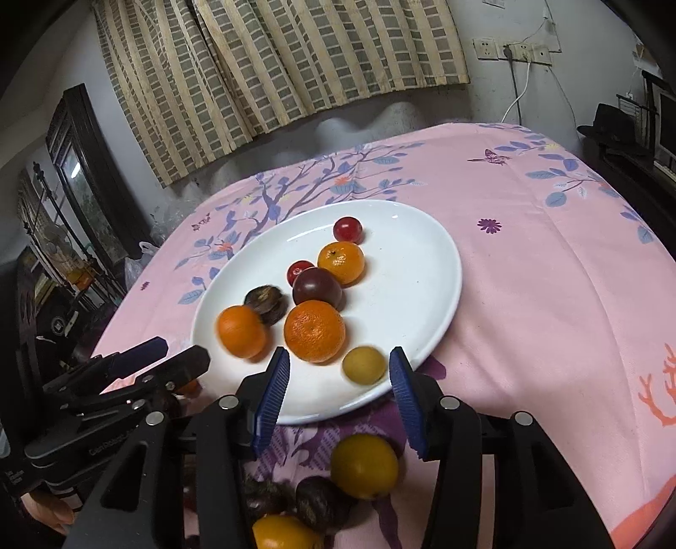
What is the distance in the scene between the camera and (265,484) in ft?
0.40

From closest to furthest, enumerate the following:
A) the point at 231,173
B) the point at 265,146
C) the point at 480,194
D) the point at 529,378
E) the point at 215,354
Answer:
the point at 529,378
the point at 215,354
the point at 480,194
the point at 265,146
the point at 231,173

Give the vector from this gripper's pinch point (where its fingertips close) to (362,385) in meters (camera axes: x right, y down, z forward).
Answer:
(0.013, 0.025, 0.025)

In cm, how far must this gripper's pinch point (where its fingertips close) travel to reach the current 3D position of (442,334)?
6.2

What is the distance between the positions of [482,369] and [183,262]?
0.49 metres

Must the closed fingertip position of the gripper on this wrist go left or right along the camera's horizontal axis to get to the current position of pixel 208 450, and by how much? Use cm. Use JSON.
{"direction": "left", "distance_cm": 3.6}

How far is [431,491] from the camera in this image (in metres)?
0.11

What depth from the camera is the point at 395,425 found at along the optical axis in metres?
0.14

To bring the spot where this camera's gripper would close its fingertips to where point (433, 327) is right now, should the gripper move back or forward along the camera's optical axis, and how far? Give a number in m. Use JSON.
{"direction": "forward", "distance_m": 0.030}

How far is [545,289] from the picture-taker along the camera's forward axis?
163 mm

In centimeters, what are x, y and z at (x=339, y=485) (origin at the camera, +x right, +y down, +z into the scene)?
(0.0, 10.4, 10.9)

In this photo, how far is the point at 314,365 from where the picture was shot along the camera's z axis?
192 millimetres

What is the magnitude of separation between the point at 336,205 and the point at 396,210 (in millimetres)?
80

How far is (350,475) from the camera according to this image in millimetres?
107

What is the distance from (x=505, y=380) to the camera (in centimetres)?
13.2

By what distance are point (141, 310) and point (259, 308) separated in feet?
1.05

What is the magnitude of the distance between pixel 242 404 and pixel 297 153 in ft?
3.52

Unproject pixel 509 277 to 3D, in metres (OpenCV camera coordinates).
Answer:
(0.144, -0.009, 0.188)

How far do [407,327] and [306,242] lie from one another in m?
0.17

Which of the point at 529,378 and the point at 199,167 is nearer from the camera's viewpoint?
the point at 529,378

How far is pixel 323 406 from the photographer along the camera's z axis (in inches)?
6.06

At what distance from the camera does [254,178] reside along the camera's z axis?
622 millimetres

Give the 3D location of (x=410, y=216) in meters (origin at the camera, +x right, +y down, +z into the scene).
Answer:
(0.072, -0.071, 0.249)

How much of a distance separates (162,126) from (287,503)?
4.282 feet

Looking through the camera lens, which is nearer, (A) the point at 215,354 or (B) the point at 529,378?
(B) the point at 529,378

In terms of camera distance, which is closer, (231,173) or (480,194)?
(480,194)

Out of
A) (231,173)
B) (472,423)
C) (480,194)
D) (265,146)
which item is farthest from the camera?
(231,173)
